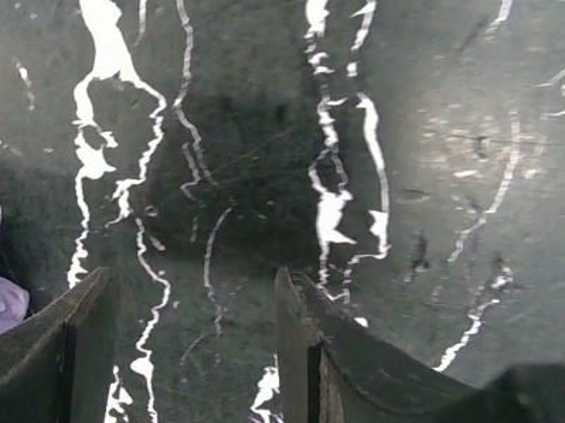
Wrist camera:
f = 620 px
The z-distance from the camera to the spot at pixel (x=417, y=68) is 14.4 cm.
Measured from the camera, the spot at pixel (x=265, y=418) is 19.5 cm away.
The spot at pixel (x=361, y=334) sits 10.0 cm from the camera.
